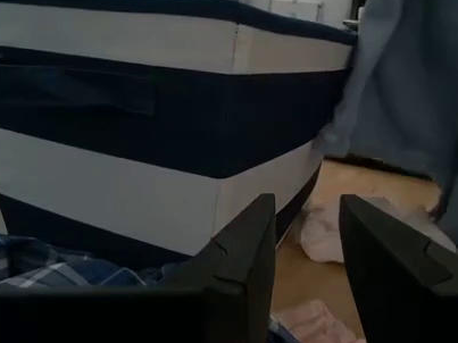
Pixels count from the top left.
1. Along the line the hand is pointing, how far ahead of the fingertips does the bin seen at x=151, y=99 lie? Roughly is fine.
~11 cm
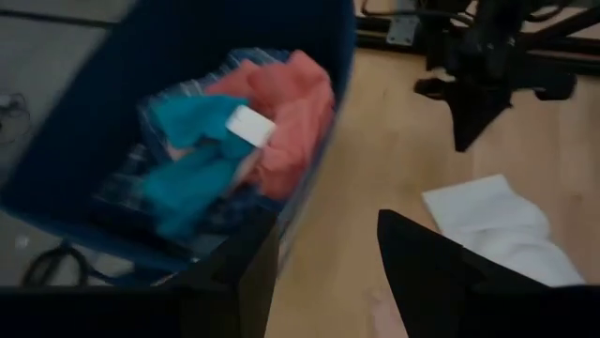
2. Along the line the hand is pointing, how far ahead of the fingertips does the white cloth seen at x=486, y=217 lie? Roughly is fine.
~31 cm
